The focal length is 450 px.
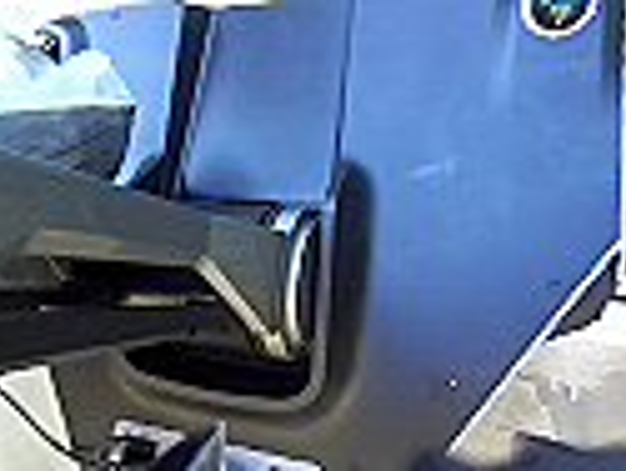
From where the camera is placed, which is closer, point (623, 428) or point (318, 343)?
point (318, 343)

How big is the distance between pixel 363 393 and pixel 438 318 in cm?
9.1

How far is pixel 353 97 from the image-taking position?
42.3cm

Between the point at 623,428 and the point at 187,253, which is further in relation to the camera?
the point at 623,428

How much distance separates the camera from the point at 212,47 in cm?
51.5

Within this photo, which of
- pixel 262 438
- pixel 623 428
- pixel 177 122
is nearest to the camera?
pixel 262 438

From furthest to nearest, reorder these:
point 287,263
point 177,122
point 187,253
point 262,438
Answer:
1. point 177,122
2. point 262,438
3. point 287,263
4. point 187,253

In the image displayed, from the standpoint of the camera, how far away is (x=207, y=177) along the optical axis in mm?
491

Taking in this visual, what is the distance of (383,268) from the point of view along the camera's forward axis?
39.1 centimetres

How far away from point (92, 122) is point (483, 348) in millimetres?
348

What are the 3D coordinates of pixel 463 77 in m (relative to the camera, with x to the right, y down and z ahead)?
(0.131, -0.139, 0.398)

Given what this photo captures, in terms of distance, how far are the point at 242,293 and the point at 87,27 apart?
42.9cm

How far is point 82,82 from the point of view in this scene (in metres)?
0.327

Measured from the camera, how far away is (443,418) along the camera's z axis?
37.3 centimetres

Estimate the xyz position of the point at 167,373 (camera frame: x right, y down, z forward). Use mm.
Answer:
(-143, 136, 441)

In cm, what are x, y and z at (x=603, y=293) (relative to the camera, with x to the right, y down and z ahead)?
(23.0, 4.6, 36.2)

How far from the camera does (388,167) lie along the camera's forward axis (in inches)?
15.95

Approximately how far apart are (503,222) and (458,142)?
0.079 metres

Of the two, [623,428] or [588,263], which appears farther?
[623,428]

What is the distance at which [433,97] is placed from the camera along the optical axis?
404 mm

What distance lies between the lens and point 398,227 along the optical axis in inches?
15.54

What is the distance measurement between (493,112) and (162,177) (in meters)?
0.342

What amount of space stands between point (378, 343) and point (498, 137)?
0.665 feet
